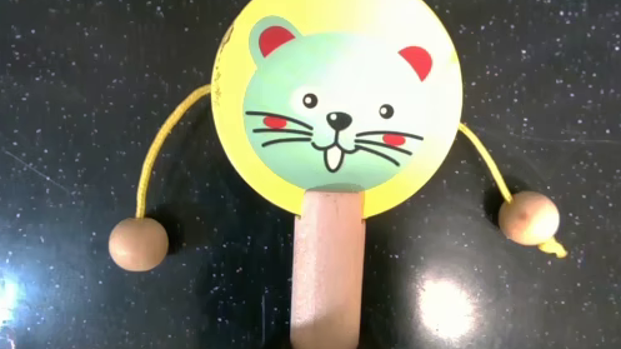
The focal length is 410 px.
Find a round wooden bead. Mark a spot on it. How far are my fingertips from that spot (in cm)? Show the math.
Where the fingertips would meet: pixel (325, 338), depth ≈ 9.9 cm
Round wooden bead: pixel (139, 238), depth ≈ 8.6 cm
Forward = object depth - fingertip depth = 8.6 - 9.9 = -1.3 cm
Right of the fingertips ≈ -3.9 cm
Down from the fingertips ≈ -2.5 cm
Total distance = √(forward² + right² + down²) = √((-1.3)² + (-3.9)² + (-2.5)²) = 4.8 cm
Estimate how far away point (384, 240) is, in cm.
9.7
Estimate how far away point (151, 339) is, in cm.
9.8
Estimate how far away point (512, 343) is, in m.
0.102
